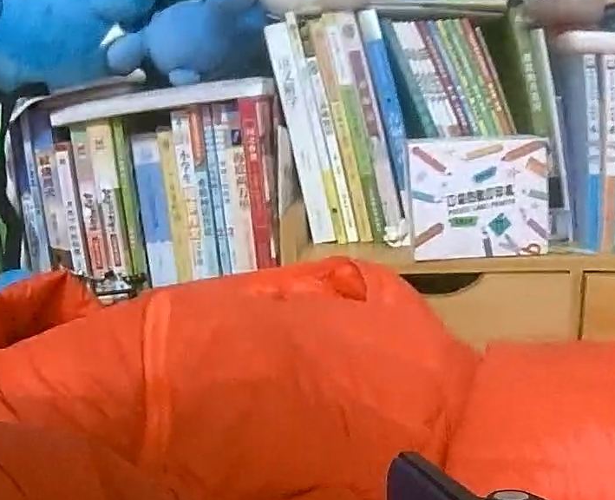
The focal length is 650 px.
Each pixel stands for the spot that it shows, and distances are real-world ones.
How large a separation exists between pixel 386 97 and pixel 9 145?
13.41 inches

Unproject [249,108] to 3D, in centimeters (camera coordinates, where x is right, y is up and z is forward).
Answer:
(-4.5, 11.4, 51.3)

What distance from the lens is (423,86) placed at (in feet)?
1.830

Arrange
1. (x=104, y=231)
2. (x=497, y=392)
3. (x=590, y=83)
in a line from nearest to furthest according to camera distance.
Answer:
(x=497, y=392) < (x=590, y=83) < (x=104, y=231)

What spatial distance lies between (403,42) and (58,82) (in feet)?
1.019

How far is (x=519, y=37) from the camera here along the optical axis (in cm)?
53.1

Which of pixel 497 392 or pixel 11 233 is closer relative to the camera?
pixel 497 392

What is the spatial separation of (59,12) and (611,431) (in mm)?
528

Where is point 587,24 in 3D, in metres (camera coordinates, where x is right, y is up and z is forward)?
(0.241, 0.194, 0.497)

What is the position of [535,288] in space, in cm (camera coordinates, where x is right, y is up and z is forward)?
(18.7, -2.8, 51.0)

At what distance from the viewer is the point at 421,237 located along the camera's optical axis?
513 mm

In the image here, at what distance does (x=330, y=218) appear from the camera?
1.940 ft

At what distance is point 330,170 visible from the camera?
58.1cm

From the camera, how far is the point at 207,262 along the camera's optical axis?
0.584 metres

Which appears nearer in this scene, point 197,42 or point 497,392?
point 497,392

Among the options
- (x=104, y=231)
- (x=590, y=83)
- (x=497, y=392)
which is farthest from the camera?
(x=104, y=231)

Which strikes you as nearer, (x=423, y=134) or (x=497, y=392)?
(x=497, y=392)

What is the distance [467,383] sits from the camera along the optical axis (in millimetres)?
335

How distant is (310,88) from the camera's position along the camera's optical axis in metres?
0.566

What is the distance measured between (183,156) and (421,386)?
0.331 metres

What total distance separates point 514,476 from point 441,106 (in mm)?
357

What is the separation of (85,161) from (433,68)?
321 millimetres

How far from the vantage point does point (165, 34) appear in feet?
1.769
